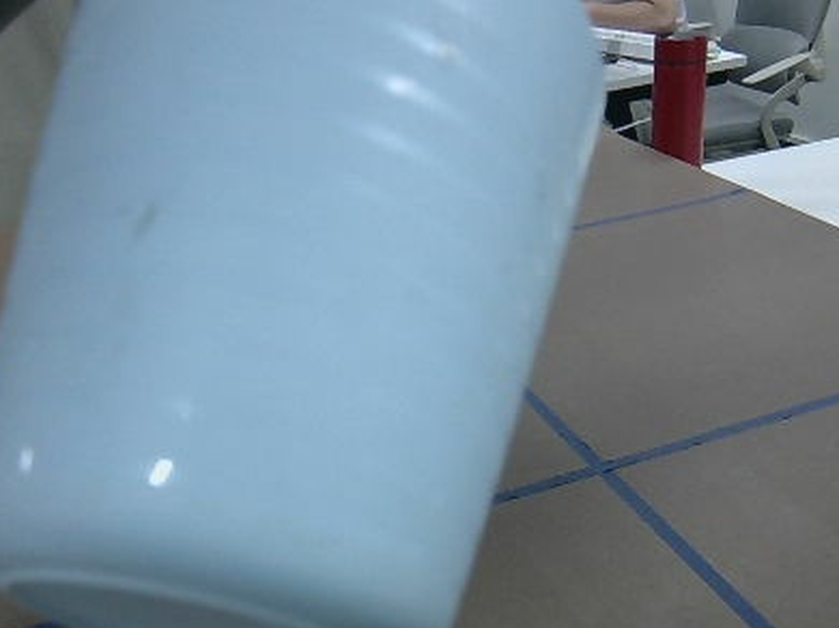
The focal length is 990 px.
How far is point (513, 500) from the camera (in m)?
0.614
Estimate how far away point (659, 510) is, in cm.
58.9
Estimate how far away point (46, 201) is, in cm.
16.4
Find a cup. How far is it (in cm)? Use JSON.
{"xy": [188, 530], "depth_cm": 13.8}
